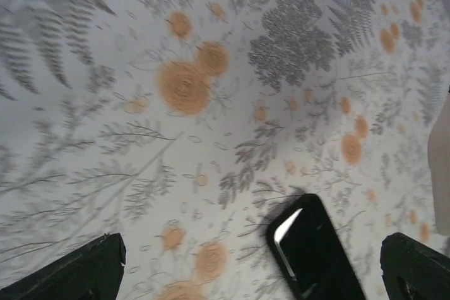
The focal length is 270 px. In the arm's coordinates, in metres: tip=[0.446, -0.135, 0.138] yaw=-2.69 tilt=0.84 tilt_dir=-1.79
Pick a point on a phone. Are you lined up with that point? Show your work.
Phone: at (303, 241)
Spot straight below the gripper: (152, 226)
Offset right in the picture ≈ 0.140 m
Offset up in the picture ≈ -0.021 m
Picture right, in the arm's axes = (cos(yaw), sin(yaw)) = (cos(-2.69), sin(-2.69)) = (-0.900, -0.436)
Picture up, in the arm's axes = (-sin(yaw), cos(yaw)) = (0.436, -0.900)
Move = offset right × picture right + offset up × picture up = 0.140 × (-0.900, -0.436) + (-0.021) × (0.436, -0.900) = (-0.135, -0.042) m
New position = tip + move = (0.446, -0.135) + (-0.135, -0.042) = (0.311, -0.177) m
Distance to move = √((-0.135)² + (-0.042)²) = 0.141 m
Lined up (within 0.02 m)? 0.141 ≥ 0.02, so no
